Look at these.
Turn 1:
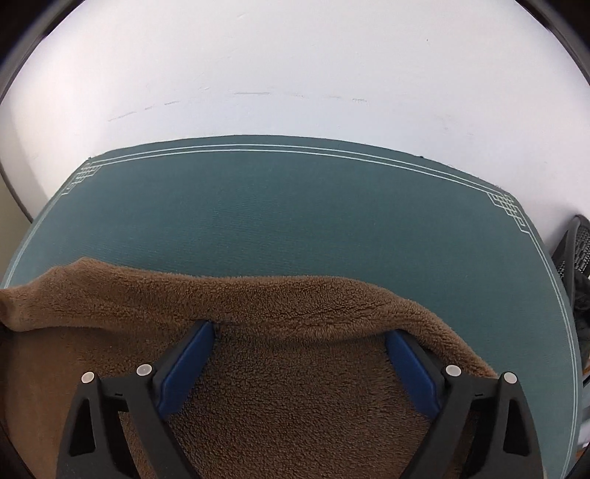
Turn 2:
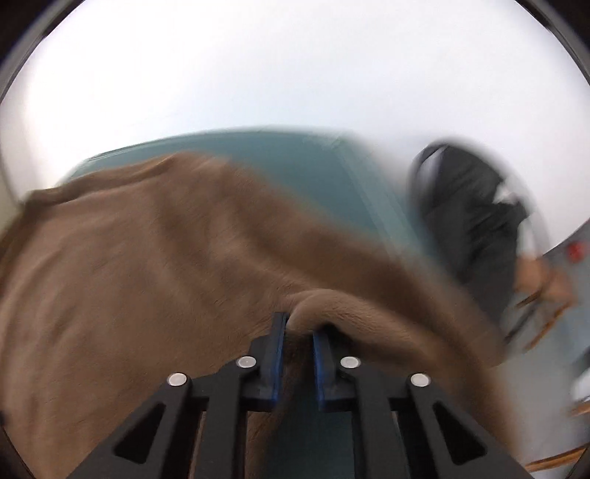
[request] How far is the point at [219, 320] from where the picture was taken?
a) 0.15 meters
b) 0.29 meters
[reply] a
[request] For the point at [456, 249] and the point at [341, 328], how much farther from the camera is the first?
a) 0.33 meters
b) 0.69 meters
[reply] a
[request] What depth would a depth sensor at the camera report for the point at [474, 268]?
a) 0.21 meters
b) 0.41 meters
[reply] b
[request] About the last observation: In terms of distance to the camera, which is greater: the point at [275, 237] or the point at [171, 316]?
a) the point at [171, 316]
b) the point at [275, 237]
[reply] b
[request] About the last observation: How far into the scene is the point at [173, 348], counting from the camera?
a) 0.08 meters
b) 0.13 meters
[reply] b
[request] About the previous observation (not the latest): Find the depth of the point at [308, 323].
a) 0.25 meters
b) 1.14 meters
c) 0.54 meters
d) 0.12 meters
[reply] d
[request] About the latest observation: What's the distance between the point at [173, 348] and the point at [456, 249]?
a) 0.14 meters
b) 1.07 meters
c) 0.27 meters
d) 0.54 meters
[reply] d
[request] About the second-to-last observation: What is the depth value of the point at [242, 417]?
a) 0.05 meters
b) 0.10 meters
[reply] b
